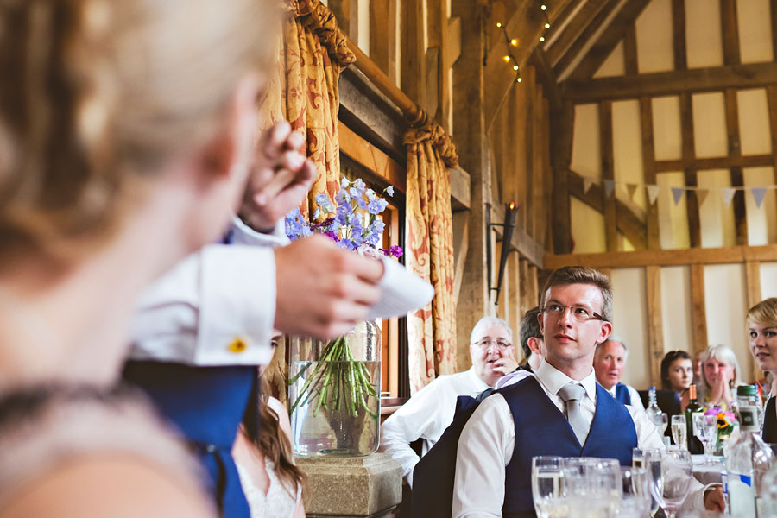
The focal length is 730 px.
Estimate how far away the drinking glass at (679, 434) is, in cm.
328.7
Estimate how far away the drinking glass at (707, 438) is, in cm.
335.7
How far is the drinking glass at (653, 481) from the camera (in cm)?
137.7
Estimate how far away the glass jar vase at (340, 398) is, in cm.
200.6
